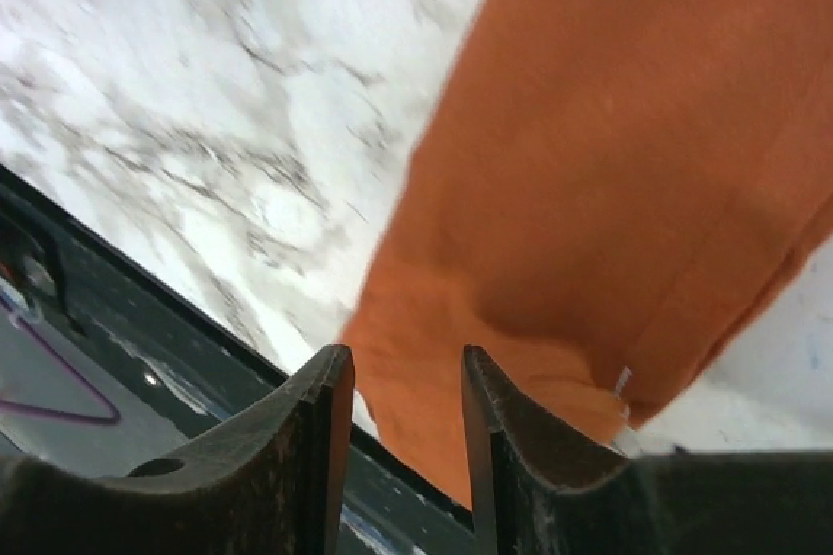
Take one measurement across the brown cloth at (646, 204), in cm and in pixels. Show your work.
Real size ≈ 8.7 cm
Endpoints: (438, 110), (795, 272)
Size in the image = sqrt((795 - 438)^2 + (272 - 110)^2) = 392 px
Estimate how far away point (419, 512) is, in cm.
27.3
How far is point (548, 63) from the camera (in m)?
0.119
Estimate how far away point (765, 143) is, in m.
0.102
